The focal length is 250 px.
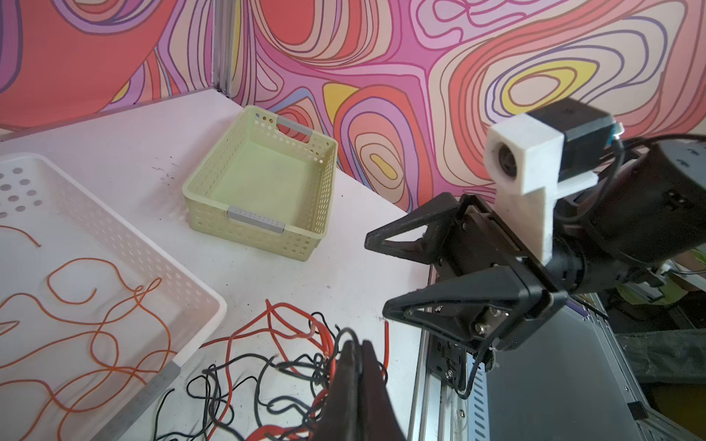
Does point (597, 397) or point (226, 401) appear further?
point (597, 397)

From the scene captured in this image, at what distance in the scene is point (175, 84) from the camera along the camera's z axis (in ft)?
1.994

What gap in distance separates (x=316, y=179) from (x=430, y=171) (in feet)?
0.982

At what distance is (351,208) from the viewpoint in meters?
0.588

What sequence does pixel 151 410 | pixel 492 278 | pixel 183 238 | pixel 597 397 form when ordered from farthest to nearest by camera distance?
pixel 597 397, pixel 183 238, pixel 151 410, pixel 492 278

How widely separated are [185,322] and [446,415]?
15.36 inches

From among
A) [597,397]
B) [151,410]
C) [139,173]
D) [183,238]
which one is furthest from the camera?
[597,397]

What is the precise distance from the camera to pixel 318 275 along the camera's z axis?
0.436 metres

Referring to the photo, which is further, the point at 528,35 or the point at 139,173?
the point at 528,35

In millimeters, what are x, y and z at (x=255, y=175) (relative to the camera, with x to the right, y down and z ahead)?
(-212, -82, 525)

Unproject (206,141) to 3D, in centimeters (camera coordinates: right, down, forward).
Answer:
(-32.3, -15.1, 53.3)

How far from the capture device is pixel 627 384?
1.917 feet

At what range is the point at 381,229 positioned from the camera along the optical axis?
0.192m

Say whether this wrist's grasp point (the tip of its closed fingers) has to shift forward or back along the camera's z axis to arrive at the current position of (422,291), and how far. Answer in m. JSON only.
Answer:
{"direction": "forward", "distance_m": 0.058}

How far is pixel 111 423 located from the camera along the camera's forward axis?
0.607 ft

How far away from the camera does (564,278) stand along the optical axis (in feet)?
0.591

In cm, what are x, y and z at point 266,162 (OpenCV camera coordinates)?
(-20.3, -11.4, 56.3)

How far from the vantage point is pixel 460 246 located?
8.06 inches

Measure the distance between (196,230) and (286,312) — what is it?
0.190 m

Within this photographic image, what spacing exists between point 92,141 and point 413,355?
646 millimetres

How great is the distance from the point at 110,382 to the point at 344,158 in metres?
0.610

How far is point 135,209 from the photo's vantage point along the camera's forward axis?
378mm

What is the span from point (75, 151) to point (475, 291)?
598mm

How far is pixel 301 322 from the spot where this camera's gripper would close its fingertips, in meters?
0.306

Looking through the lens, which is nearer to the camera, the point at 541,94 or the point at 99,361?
the point at 99,361

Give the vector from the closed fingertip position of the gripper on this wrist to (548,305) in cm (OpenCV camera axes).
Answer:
(11.4, -0.2, 5.1)

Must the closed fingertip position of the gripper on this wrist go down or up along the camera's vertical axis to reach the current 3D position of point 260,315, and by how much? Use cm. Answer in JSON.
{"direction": "down", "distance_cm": 8.3}
